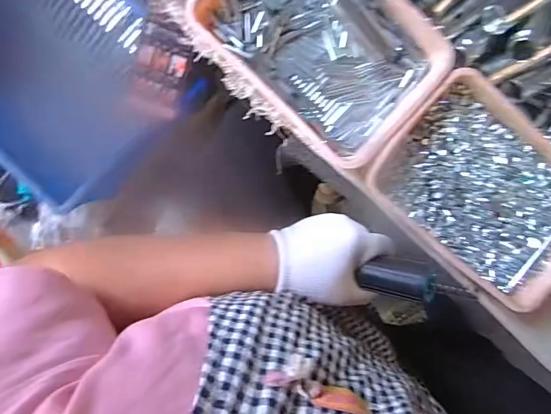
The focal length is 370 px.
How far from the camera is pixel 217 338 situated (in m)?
0.23

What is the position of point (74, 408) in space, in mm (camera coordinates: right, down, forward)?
(-84, 84, 166)

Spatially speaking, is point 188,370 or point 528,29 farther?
point 528,29

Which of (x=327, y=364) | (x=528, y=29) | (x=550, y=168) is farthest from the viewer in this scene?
(x=550, y=168)

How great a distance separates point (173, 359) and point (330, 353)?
0.11 meters

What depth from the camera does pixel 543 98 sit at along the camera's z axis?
0.33 metres

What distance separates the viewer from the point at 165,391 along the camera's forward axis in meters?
0.19

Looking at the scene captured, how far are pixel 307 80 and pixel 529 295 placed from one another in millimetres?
285

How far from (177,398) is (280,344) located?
0.08 m

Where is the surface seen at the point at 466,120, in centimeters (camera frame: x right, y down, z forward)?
(17.6, -8.0, 32.8)

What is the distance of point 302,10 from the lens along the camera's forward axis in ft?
1.07

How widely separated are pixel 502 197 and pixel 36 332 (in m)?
0.38

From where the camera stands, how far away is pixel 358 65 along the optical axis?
33.8cm

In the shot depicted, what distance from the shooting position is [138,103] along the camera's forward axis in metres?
0.52

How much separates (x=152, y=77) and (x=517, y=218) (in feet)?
1.53

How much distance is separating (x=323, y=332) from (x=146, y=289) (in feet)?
0.51

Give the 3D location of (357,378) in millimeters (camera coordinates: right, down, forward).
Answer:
(58, 120, 258)

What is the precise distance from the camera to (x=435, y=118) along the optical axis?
1.080 ft

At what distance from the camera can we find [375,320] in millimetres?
557

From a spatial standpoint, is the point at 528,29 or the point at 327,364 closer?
the point at 327,364

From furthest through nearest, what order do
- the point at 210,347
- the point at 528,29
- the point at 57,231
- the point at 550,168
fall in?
the point at 57,231, the point at 550,168, the point at 528,29, the point at 210,347

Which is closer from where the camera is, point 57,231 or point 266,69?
point 266,69

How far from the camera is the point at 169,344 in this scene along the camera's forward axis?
8.72 inches
